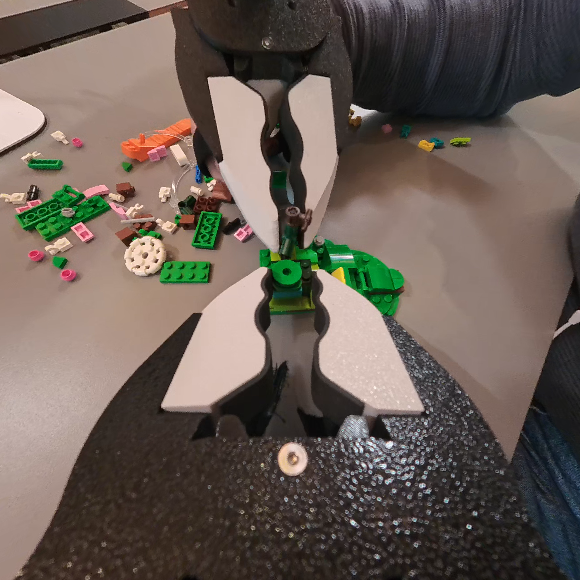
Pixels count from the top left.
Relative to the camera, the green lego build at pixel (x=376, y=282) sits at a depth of 15.7 cm.
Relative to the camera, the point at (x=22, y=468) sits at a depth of 11.9 cm.
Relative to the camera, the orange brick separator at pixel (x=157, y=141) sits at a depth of 22.1 cm.
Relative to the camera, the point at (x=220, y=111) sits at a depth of 12.3 cm.
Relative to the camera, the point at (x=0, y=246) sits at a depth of 17.2 cm.
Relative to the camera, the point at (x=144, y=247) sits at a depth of 17.0 cm.
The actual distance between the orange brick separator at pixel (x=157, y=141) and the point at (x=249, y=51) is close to 14.1 cm.
